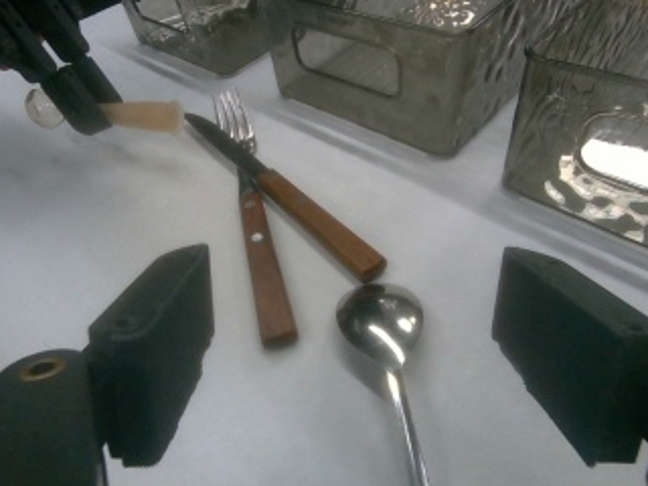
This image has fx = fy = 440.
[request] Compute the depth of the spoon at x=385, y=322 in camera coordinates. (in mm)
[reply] 186 millimeters.
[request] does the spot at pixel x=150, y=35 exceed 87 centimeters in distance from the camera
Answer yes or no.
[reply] No.
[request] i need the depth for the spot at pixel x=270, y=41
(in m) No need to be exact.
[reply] 0.30 meters.
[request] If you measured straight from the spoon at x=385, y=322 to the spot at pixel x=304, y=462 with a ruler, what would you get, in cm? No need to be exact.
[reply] 6 centimeters.
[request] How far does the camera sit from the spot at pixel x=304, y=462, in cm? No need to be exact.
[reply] 16 centimeters.
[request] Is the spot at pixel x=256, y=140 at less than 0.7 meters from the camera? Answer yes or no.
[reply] Yes.
